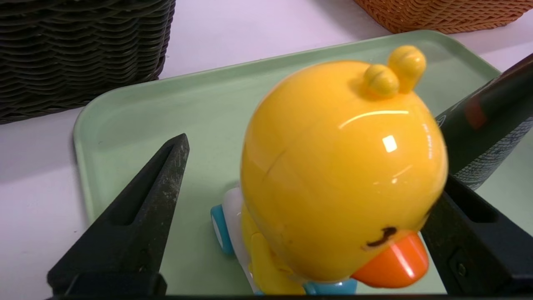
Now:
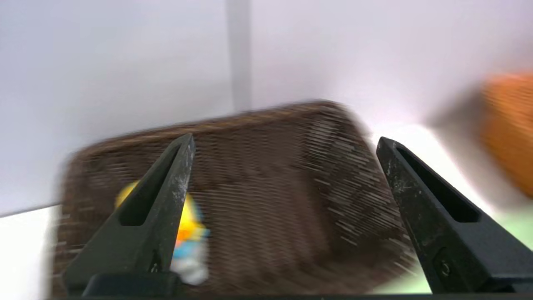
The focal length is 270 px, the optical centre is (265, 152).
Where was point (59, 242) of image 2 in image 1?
out of view
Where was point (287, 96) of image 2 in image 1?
out of view
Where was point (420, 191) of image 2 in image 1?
on the gripper
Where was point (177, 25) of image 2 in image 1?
out of view
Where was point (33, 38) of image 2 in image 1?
out of view
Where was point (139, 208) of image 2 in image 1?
on the gripper
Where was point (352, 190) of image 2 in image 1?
out of view
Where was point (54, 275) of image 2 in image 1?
out of view
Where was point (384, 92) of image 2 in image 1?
out of view
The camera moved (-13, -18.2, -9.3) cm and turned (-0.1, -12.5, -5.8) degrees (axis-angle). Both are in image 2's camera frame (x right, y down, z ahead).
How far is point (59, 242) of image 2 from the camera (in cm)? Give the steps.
In image 1: out of view, so can't triangulate
Depth by eye ≈ 21.5 cm
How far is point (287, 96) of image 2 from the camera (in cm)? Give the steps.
In image 1: out of view, so can't triangulate
Depth by eye ≈ 30.6 cm
